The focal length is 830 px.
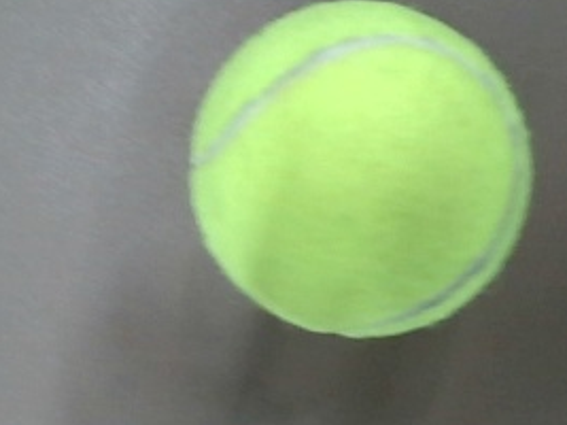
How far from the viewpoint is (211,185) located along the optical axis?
0.499 feet

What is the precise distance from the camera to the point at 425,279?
156 mm

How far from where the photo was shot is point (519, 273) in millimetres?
194

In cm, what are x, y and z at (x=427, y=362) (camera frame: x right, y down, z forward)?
(3.4, 3.5, 19.7)

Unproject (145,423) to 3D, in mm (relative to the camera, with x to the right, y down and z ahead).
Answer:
(-33, 50, 197)

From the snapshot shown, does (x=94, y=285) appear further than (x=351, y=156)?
Yes

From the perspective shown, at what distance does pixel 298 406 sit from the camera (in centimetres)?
19.8

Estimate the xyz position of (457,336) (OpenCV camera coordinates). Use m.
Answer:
(0.041, 0.029, 0.196)

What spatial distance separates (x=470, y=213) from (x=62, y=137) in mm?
93

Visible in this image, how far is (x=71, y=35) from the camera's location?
0.601 feet

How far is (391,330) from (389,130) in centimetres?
4.1

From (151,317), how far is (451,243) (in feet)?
0.249

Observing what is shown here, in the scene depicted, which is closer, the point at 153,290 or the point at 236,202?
the point at 236,202

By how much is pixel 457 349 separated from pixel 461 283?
1.65 inches

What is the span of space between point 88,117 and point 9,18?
0.093 feet

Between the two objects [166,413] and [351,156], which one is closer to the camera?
[351,156]

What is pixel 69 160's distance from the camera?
18.7 cm

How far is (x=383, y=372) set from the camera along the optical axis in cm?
19.7

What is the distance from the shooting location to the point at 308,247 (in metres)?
0.151

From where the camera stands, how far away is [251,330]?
0.195 meters

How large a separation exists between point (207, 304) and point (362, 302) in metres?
0.050
